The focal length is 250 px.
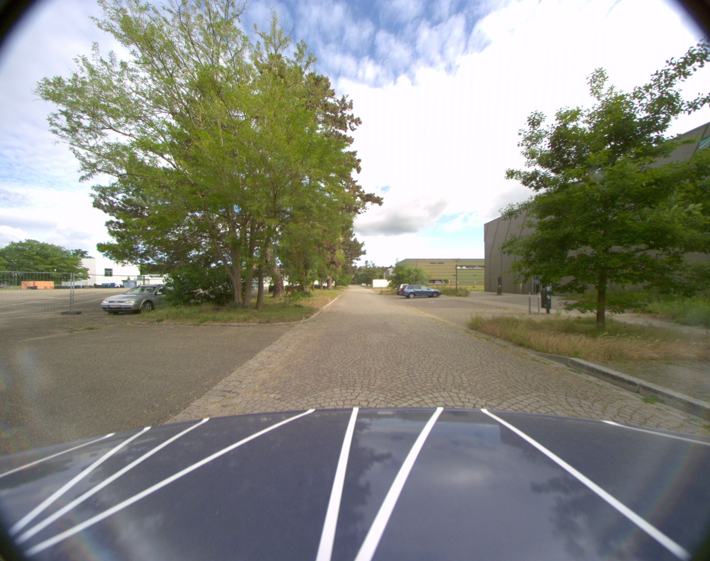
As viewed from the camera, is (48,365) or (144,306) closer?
(48,365)

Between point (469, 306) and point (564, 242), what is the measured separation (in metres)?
11.4

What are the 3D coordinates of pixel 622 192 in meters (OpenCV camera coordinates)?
(5.55, -1.89, 5.20)

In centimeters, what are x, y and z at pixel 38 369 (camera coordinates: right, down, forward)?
(-617, 168, 483)

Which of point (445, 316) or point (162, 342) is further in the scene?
point (445, 316)

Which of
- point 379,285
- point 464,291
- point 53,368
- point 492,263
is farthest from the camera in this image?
point 379,285

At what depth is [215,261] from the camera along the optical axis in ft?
48.6

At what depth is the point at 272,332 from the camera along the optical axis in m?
8.84

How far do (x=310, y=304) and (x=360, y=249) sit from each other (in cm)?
2679

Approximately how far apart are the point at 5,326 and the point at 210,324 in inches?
307

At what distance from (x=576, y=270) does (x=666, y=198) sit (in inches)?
87.0

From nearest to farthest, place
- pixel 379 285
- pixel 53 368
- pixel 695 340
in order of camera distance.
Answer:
pixel 53 368 < pixel 695 340 < pixel 379 285

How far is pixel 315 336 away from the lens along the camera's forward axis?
8186 millimetres

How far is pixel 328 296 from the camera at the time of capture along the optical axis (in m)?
25.7

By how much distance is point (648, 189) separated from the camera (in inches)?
235

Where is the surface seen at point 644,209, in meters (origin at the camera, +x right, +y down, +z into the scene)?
(7.01, -1.80, 6.06)

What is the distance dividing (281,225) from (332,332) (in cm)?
445

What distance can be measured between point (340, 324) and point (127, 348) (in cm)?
661

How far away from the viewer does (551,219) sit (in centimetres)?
685

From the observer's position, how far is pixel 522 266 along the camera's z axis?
25.7 ft

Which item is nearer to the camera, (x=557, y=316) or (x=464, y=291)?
(x=557, y=316)

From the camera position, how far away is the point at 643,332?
7549 mm

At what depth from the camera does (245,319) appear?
1007 cm
